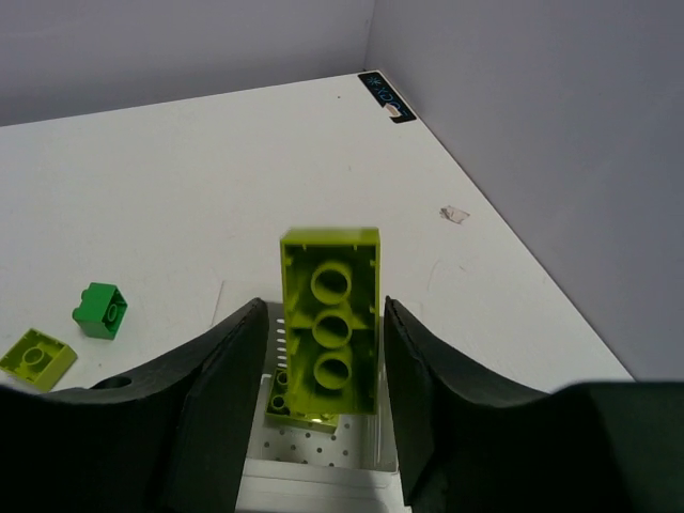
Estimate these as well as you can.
Q1. Along the viewing direction, how far away is the spot at (x=454, y=315), in mm? Roughly is fine. Digits only.
A1. 377

Q2. Which is farther out, the spot at (x=202, y=291) or the table near (x=160, y=182)?
A2. table near (x=160, y=182)

Q3. Give me the range from the camera to the spot at (x=128, y=185). Give it in mm. Roughly is fine. Digits only.
A3. 415

Q4. Out of the spot at (x=467, y=282) and the small dark sticker near (x=386, y=97), which one is the farther away?
A4. small dark sticker near (x=386, y=97)

Q5. Next, the distance between the spot at (x=128, y=185) and the spot at (x=467, y=282). Give it in mm. Roughly is fine. Digits only.
A5. 346

Q6. What is the depth value of the spot at (x=397, y=470), in mm? Roughly is fine. Digits only.
A6. 175

Q7. Which of the two, the spot at (x=379, y=493) or the spot at (x=439, y=68), is further from the camera?
A7. spot at (x=439, y=68)

Q8. The spot at (x=454, y=315) and the small dark sticker near (x=386, y=97): distance, in mm? Roughly is fine. Digits only.
A8. 325

